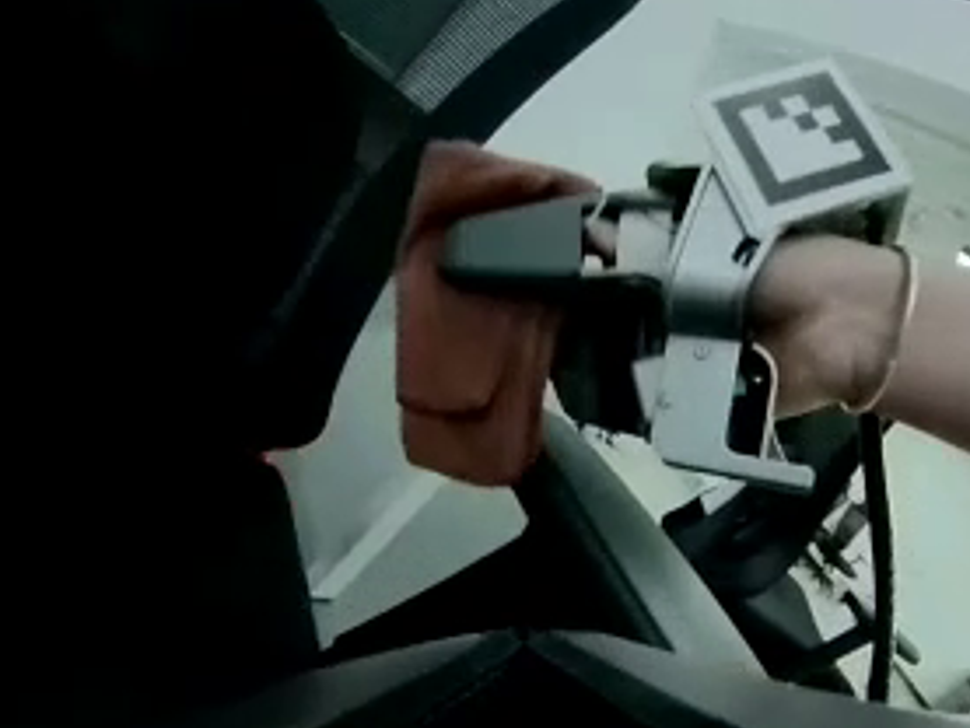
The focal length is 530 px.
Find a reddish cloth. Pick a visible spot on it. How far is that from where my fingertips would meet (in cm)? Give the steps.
Where the fingertips would meet: pixel (556, 632), depth: about 11.0 cm
Reddish cloth: pixel (470, 355), depth: about 23.6 cm
Ahead = object depth - fingertip depth = 23.6 - 11.0 = 12.6 cm
Right of the fingertips: about -3.0 cm
Down from the fingertips: about -6.8 cm
Distance = sqrt(ahead^2 + right^2 + down^2) = sqrt(12.6^2 + (-3.0)^2 + (-6.8)^2) = 14.6 cm
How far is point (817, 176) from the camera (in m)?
0.164
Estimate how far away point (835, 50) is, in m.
2.111
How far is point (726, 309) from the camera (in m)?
0.175
